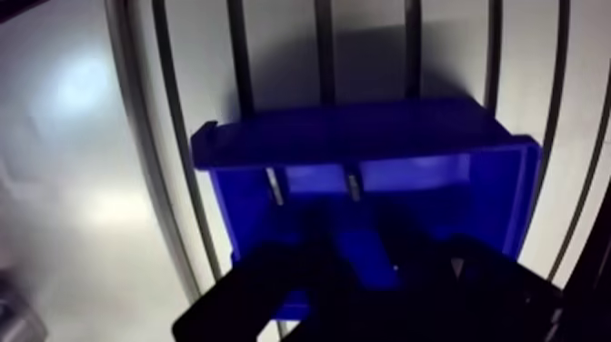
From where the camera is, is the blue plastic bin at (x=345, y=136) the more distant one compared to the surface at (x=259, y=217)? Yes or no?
no
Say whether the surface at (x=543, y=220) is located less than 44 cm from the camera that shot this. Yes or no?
yes
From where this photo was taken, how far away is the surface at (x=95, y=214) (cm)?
Its depth is about 26.6 cm.
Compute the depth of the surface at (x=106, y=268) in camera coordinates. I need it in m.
Close to 0.301 m.
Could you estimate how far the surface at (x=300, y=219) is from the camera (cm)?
It's 23.1 cm away.
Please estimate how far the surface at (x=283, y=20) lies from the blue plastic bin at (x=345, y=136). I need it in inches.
That's roughly 3.2 in.
